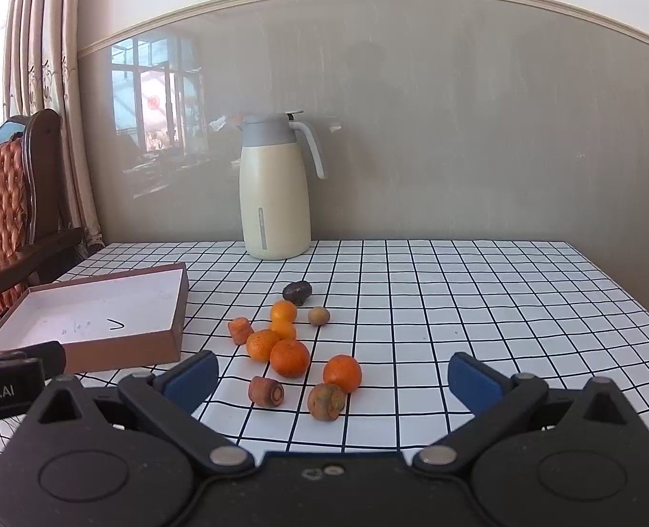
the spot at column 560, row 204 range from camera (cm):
66
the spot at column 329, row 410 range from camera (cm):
29
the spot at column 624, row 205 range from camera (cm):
62
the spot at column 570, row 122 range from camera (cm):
59
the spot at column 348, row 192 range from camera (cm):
72
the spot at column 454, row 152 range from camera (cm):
66
